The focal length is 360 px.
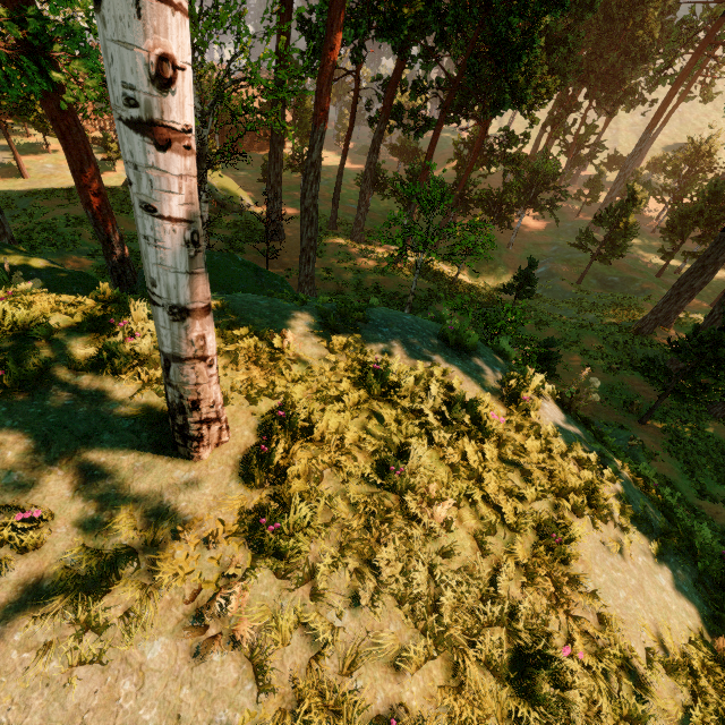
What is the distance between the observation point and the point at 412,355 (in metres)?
5.57

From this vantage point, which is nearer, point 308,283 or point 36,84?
point 36,84

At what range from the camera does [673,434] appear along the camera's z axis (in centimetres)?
1678

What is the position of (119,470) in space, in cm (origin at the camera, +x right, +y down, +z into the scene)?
(-220, 98, 328)

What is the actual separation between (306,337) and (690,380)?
701 inches

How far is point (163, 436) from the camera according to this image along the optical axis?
3613 mm

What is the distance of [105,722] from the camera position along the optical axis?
7.09 ft

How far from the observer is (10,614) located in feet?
7.93

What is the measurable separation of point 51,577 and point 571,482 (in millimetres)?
5081

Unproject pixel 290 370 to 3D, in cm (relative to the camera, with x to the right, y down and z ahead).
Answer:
(-92, 11, 462)

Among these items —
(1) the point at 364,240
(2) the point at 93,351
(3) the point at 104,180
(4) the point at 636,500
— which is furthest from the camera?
(3) the point at 104,180

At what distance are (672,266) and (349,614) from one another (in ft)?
171

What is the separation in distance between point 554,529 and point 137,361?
15.9 feet

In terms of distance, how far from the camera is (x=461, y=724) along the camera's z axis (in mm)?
2537

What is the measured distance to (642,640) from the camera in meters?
3.48

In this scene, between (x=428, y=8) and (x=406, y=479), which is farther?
(x=428, y=8)

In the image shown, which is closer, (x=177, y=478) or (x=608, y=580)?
(x=177, y=478)

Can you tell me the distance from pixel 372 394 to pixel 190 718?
3.22 m

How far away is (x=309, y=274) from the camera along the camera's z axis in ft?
68.4

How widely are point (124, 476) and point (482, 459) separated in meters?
3.67

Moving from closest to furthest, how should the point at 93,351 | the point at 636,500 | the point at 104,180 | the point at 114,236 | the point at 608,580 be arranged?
the point at 608,580 → the point at 93,351 → the point at 636,500 → the point at 114,236 → the point at 104,180

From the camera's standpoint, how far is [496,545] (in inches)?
141

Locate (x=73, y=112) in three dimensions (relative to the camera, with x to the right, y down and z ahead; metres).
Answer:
(-6.28, -5.42, 7.87)
